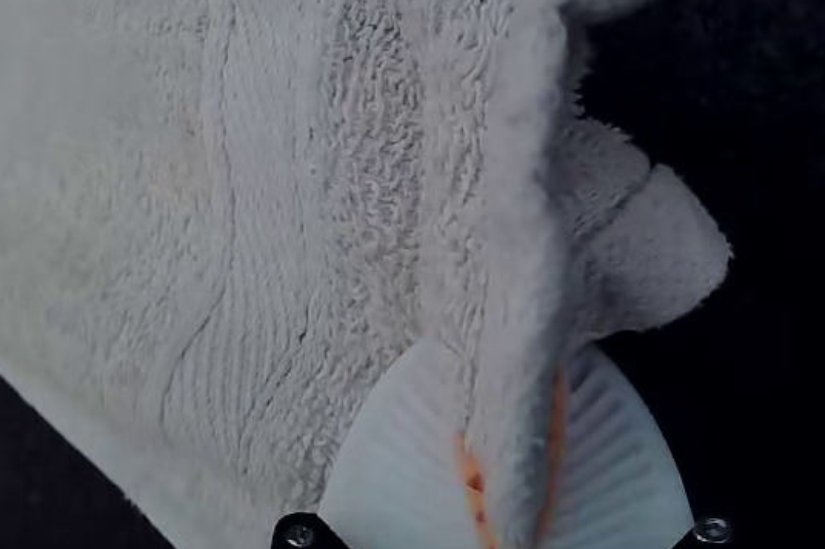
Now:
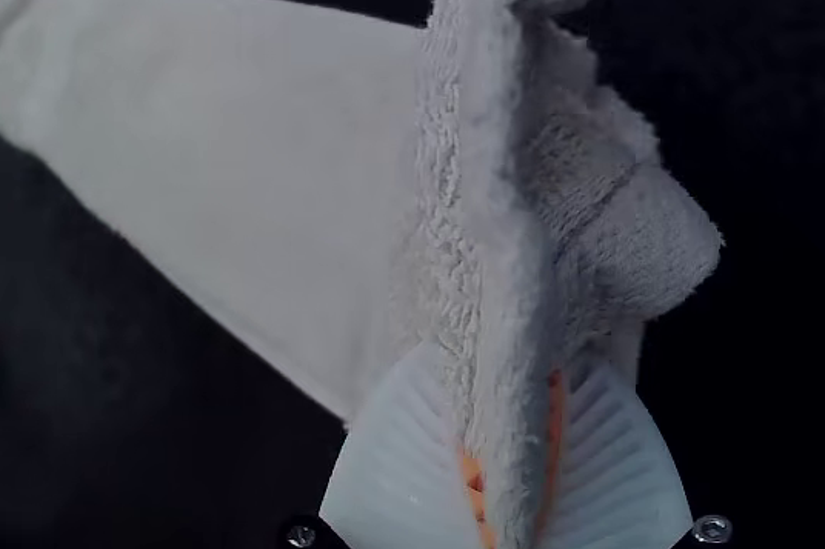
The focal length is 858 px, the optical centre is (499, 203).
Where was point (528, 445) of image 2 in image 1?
moved
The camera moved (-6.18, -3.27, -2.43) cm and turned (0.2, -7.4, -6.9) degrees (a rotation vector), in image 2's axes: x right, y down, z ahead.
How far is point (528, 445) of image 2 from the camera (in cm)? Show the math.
In image 1: it moved, so can't triangulate
Estimated depth ≈ 10.8 cm
